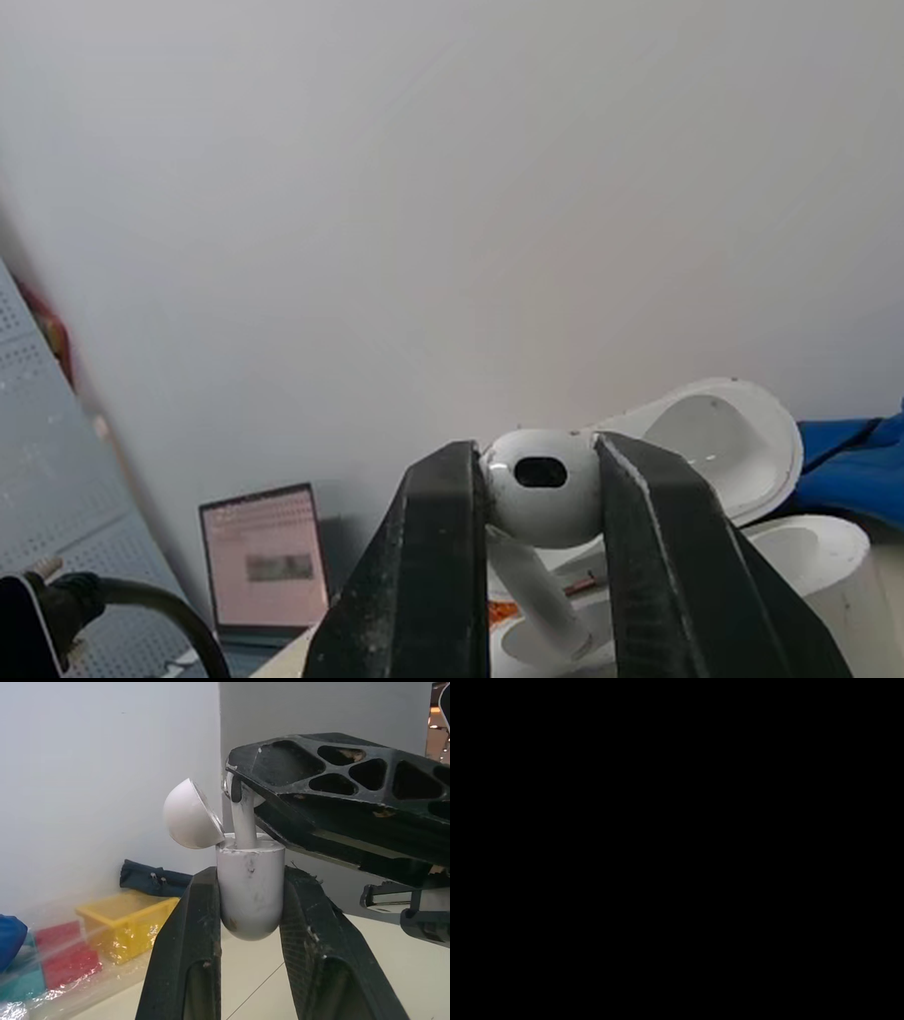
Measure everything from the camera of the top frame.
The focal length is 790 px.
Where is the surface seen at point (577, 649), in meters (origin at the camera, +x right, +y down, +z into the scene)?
(0.017, 0.041, 0.102)

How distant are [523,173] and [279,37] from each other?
331 mm

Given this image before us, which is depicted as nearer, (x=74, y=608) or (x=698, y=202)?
(x=74, y=608)

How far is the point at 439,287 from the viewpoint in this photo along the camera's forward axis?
0.828 metres

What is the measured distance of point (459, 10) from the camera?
720 mm

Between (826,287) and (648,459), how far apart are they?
0.574 metres

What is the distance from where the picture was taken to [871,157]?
0.550m

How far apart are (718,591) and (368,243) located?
82.3 cm

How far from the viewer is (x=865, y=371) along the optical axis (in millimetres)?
592

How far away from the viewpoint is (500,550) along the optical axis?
9.7 centimetres

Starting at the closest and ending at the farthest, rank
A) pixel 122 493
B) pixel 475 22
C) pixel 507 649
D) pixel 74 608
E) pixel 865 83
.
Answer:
pixel 507 649 → pixel 74 608 → pixel 865 83 → pixel 475 22 → pixel 122 493

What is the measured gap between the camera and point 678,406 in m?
0.122

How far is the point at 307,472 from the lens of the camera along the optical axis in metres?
1.075

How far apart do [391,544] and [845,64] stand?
58.4cm

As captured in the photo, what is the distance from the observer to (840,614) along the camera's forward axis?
0.324 ft

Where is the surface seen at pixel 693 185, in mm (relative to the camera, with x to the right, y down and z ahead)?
(195, -123, 634)

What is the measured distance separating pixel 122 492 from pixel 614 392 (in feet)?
3.373

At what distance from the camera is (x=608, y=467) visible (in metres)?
0.092

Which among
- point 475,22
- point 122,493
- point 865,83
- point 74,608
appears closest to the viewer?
point 74,608

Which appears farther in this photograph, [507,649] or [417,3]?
[417,3]

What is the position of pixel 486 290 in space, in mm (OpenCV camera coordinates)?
(34, -49, 793)

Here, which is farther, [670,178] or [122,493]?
[122,493]

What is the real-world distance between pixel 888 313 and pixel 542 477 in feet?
1.867
